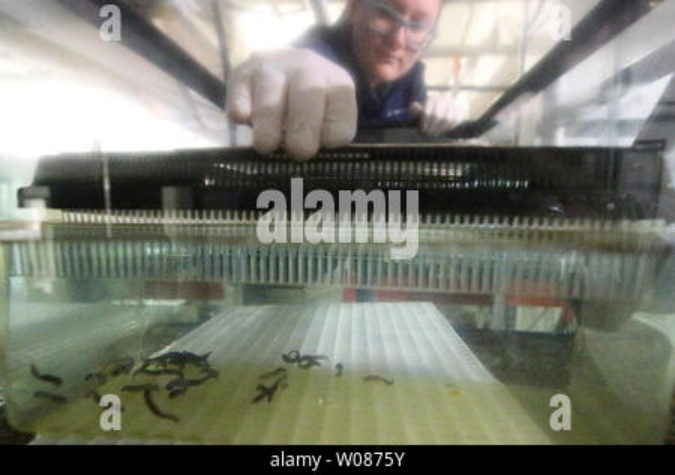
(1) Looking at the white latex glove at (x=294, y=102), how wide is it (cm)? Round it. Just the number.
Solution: 10
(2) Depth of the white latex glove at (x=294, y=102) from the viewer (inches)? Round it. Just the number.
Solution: 12
